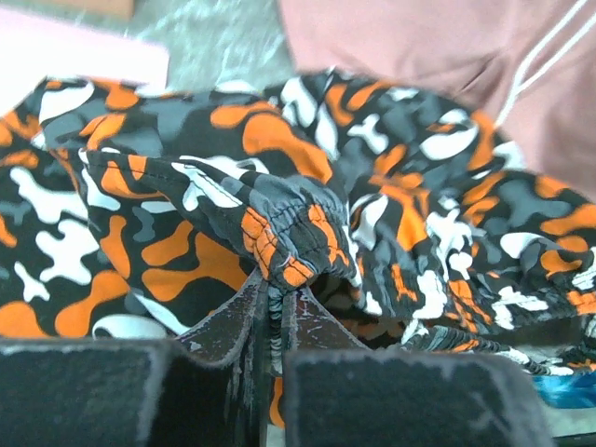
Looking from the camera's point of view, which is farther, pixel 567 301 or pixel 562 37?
pixel 562 37

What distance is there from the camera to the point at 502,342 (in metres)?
0.25

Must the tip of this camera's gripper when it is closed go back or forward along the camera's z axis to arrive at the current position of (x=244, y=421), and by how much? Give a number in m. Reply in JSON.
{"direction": "back", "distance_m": 0.086}

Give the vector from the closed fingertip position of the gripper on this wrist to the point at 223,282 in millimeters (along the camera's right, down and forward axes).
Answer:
(-28, 9, 35)

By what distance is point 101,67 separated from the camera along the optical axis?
1.114 ft

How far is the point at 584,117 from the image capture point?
36.7 centimetres

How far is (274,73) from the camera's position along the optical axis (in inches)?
16.00

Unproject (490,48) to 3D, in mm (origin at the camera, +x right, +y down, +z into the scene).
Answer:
(173, -157, 359)

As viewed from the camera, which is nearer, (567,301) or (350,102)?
(567,301)

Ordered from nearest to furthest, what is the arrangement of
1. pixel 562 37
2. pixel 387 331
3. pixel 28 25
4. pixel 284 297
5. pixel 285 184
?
pixel 284 297 → pixel 285 184 → pixel 387 331 → pixel 28 25 → pixel 562 37

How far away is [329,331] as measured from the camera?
3.38 inches

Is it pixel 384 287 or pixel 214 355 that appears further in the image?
pixel 384 287

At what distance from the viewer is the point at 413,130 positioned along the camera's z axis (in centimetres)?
37.1

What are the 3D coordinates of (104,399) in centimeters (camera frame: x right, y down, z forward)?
(-1.5, 1.4, 3.1)

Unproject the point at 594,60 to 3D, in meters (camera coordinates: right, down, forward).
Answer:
(0.277, -0.152, 0.372)

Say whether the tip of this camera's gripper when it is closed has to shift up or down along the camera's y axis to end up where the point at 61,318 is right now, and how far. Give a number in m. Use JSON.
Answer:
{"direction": "down", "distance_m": 0.048}

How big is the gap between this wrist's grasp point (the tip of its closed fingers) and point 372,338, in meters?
0.09

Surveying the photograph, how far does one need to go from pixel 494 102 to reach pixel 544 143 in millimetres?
71

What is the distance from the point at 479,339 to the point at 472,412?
0.23 metres

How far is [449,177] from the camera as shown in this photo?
14.05 inches

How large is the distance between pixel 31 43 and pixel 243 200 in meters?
0.30

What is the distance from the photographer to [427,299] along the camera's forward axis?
22.8cm

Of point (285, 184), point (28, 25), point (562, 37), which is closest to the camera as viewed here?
point (285, 184)

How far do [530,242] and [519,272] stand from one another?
21 mm

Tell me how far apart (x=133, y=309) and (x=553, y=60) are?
1.425ft

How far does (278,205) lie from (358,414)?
0.12 metres

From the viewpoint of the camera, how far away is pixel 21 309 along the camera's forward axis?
10.59 inches
